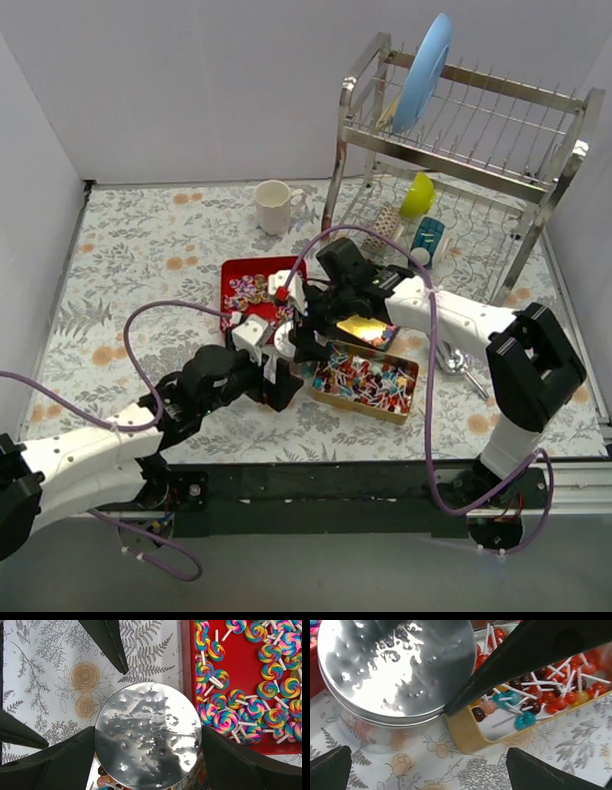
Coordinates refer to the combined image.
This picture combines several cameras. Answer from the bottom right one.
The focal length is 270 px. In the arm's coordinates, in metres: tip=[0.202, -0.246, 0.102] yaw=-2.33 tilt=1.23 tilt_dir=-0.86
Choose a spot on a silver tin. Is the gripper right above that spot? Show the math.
Silver tin: pixel (395, 650)
Going straight down, the gripper lands at: (402, 774)
Gap right in the picture ≈ -0.023 m
Gap up in the picture ≈ 0.048 m
Picture right, in the arm's axes = (cos(yaw), sin(yaw)) = (cos(-2.33), sin(-2.33)) = (-0.688, -0.725)
Picture up, in the arm's axes = (-sin(yaw), cos(yaw)) = (0.725, -0.688)
Move = gap right × picture right + gap up × picture up = -0.023 × (-0.688, -0.725) + 0.048 × (0.725, -0.688) = (0.051, -0.016) m
Goal = tip + move = (0.202, -0.246) + (0.051, -0.016) = (0.253, -0.262) m
Length of the move = √(0.051² + (-0.016)²) = 0.053 m
Lined up (within 0.02 m)? 0.053 ≥ 0.02, so no
